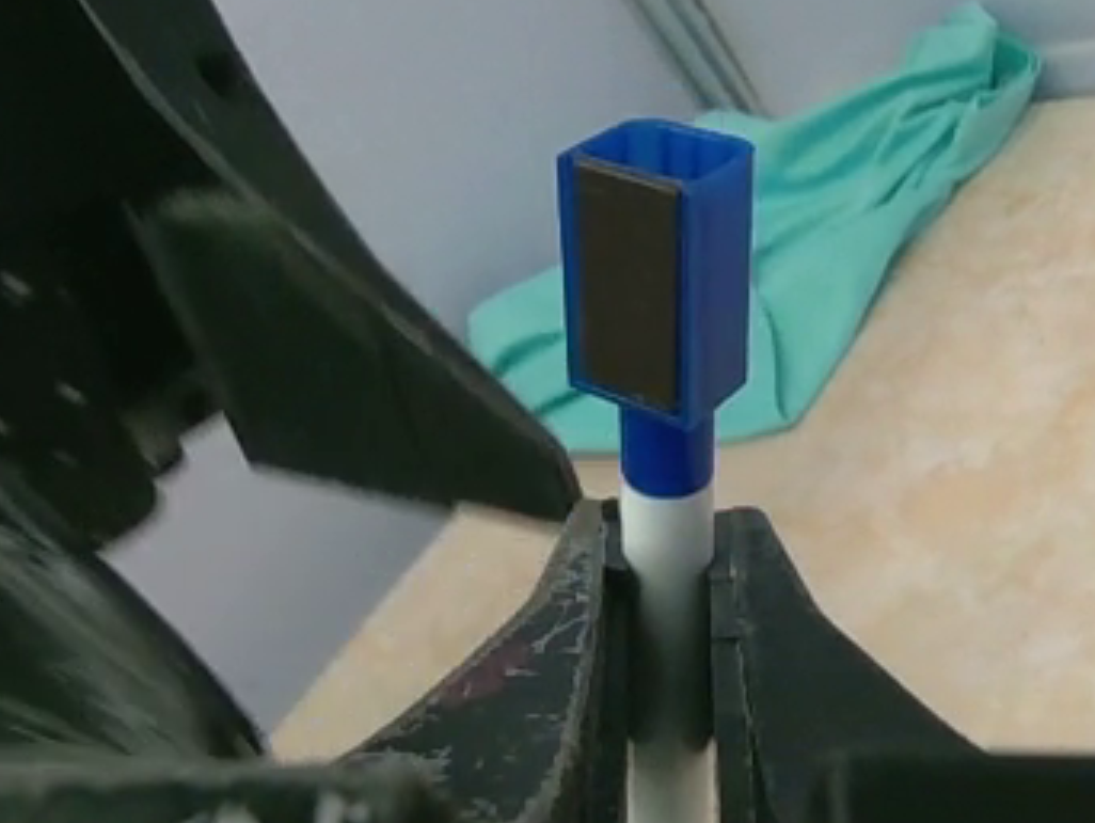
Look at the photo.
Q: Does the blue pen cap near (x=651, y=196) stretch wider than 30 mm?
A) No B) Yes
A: A
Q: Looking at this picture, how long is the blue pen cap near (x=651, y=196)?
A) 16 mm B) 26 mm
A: B
